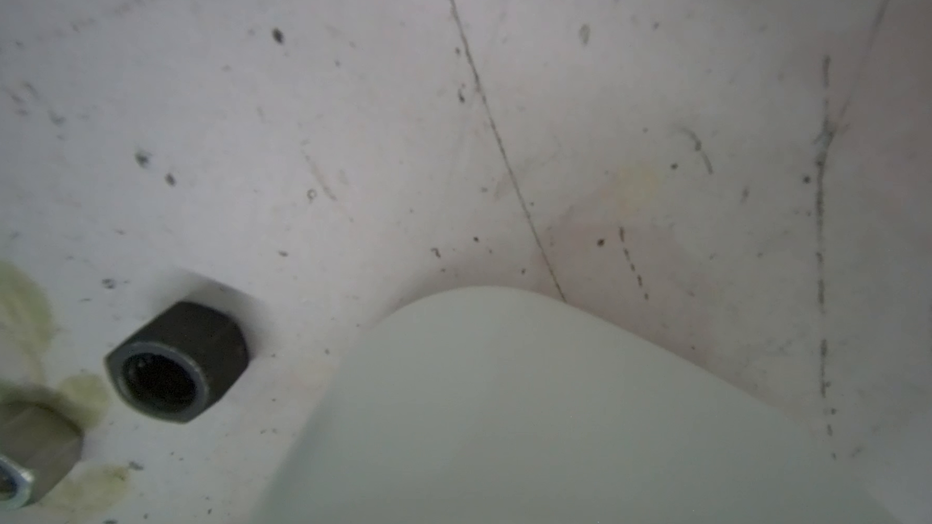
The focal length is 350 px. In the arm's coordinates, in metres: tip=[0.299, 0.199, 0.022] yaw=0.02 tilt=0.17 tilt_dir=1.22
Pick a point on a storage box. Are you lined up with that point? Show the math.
Storage box: pixel (541, 429)
Where the gripper would land: (494, 402)
Error right in the image ≈ 0.006 m
Error up in the image ≈ 0.029 m, after correcting for the viewing angle (in raw pixels, the point is below the landing spot)
Image right, in the arm's axes = (cos(yaw), sin(yaw)) = (cos(0.02), sin(0.02)) = (1.000, 0.020)
Image up, in the arm's axes = (-sin(yaw), cos(yaw)) = (-0.020, 1.000)
Move = error right * image right + error up * image up = 0.006 * (1.000, 0.020) + 0.029 * (-0.020, 1.000) = (0.005, 0.029) m
Goal = tip + move = (0.299, 0.199) + (0.005, 0.029) = (0.304, 0.228) m
Distance to move = sqrt(0.005^2 + 0.029^2) = 0.029 m
Lined up (within 0.02 m)? 0.029 >= 0.02, so no
